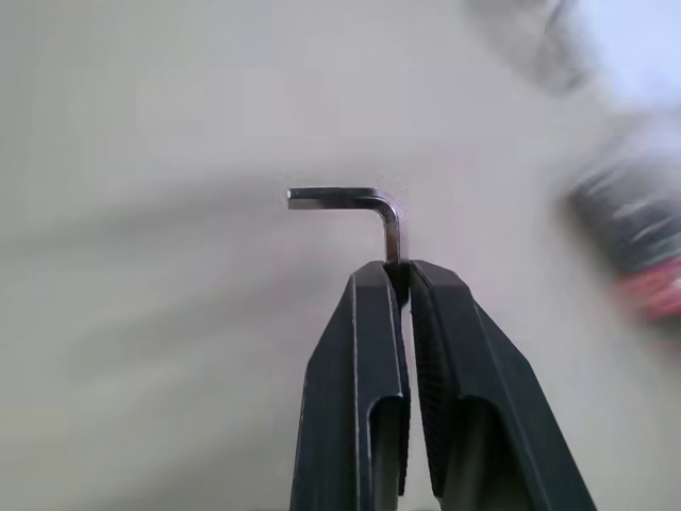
Looking through the camera, pixel 370,196 is about 4 in away.
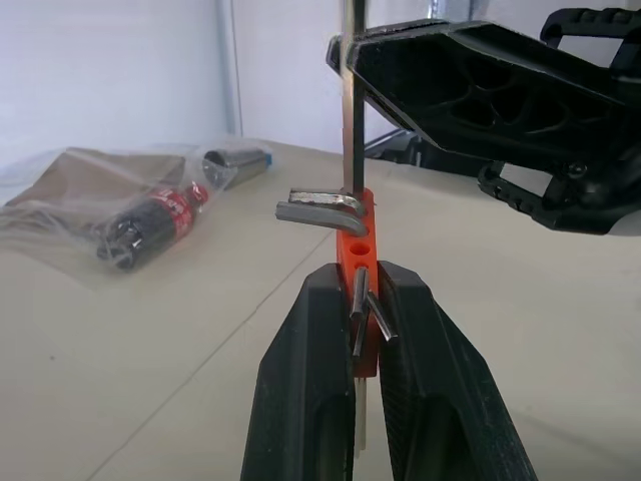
Looking through the camera, pixel 96,275 is about 17 in away.
